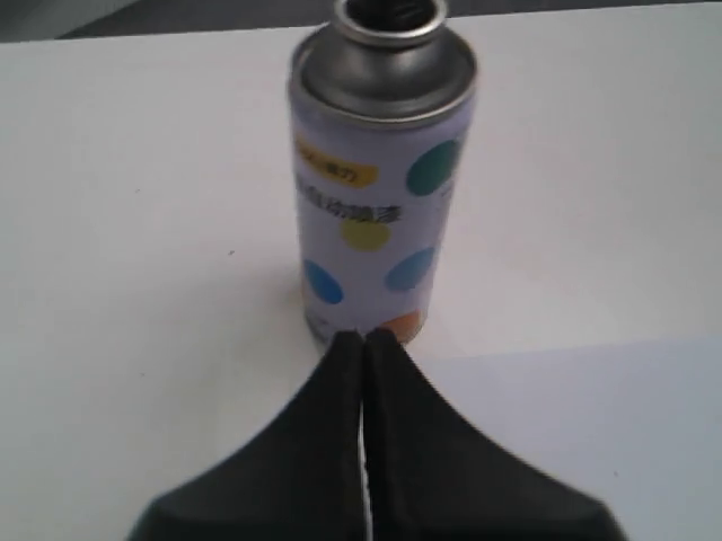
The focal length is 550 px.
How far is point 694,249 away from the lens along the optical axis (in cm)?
29.5

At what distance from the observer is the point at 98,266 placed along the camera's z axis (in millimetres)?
282

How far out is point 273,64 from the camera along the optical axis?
0.395m

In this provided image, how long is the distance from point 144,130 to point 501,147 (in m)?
0.222

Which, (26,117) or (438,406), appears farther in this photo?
(26,117)

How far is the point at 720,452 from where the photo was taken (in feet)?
0.737

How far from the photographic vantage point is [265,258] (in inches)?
11.25

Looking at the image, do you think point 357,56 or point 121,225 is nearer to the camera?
point 357,56

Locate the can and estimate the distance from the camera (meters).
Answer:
(378, 182), 0.165 meters

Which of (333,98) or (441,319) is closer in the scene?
(333,98)

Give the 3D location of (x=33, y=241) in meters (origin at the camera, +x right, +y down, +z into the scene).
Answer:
(-0.169, -0.002, 0.292)

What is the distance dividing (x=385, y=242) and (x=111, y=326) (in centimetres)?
14.9

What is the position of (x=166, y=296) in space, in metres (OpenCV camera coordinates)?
(-0.094, 0.025, 0.271)

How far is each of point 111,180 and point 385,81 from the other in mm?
225

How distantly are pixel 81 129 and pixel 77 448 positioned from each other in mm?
206

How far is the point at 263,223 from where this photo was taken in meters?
0.301

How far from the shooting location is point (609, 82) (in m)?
0.393

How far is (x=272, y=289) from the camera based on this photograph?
27.4 centimetres
